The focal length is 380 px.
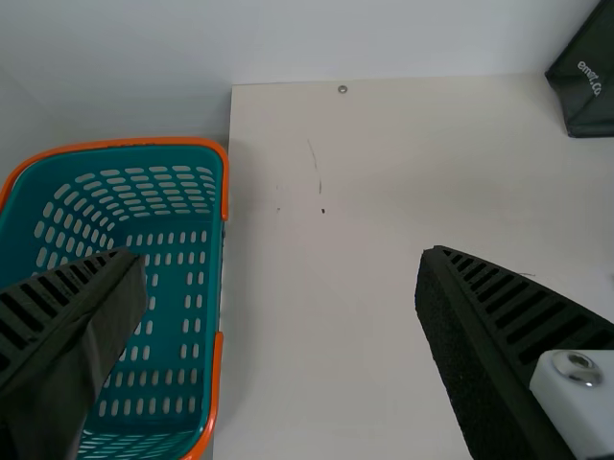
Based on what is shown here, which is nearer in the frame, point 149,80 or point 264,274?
point 264,274

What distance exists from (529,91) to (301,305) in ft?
1.548

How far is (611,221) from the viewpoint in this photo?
47.7 centimetres

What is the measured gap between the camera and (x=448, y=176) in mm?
506

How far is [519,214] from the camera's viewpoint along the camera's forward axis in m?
0.483

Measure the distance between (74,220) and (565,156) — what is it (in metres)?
0.697

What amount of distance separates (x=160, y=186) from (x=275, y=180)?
0.598ft

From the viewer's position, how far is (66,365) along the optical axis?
2.87 inches

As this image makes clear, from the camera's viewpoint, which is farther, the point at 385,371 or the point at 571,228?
the point at 571,228

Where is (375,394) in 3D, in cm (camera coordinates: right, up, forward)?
(7.4, -18.3, 40.0)

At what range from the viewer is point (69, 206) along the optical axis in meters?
0.520

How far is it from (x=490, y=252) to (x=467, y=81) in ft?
0.913

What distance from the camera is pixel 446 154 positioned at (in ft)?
1.706

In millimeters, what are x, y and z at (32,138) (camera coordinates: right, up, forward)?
(-442, 138, 596)

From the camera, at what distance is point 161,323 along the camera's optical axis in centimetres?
56.8

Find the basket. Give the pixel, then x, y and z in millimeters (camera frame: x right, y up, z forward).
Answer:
(213, 384), at (-87, -149, 344)

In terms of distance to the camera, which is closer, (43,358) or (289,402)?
(43,358)

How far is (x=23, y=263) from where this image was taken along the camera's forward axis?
442 millimetres
